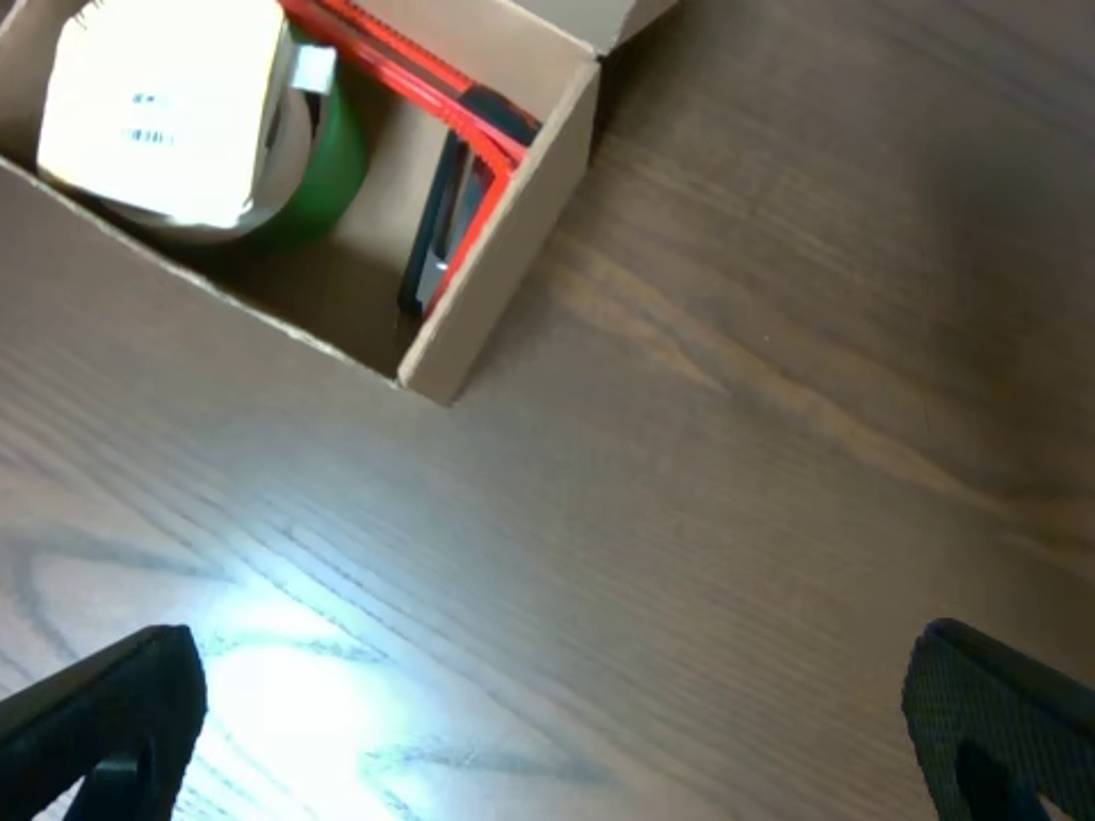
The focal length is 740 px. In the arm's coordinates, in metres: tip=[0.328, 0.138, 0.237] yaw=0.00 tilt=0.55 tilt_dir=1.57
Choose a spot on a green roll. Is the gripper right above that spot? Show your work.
Green roll: pixel (334, 156)
Where the gripper would land: (551, 548)
Gap right in the image ≈ -0.093 m
Gap up in the image ≈ 0.166 m
Image right, in the arm's axes = (cos(yaw), sin(yaw)) = (cos(0.00), sin(0.00)) = (1.000, 0.000)
Image up, in the arm's axes = (-sin(yaw), cos(yaw)) = (0.000, 1.000)
Move = gap right × image right + gap up × image up = -0.093 × (1.000, 0.000) + 0.166 × (0.000, 1.000) = (-0.093, 0.166) m
Target = tip + move = (0.328, 0.138) + (-0.093, 0.166) = (0.235, 0.304) m
Distance to move = √((-0.093)² + 0.166²) = 0.190 m
Lined up (within 0.02 m)? 0.190 ≥ 0.02, so no
